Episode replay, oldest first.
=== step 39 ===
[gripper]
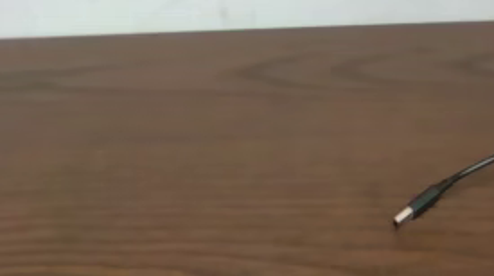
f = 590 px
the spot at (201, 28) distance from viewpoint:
61.8 cm
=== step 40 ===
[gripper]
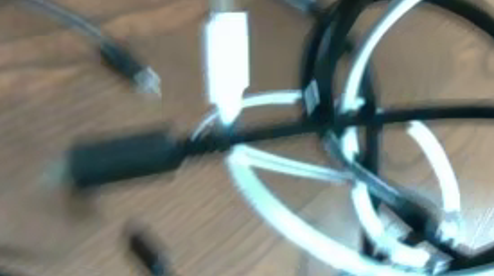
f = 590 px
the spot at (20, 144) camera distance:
31.8 cm
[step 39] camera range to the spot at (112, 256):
35.8 cm
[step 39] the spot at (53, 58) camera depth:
59.4 cm
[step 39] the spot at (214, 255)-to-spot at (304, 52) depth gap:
21.2 cm
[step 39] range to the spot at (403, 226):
35.2 cm
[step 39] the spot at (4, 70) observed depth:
57.9 cm
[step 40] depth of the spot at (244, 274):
40.8 cm
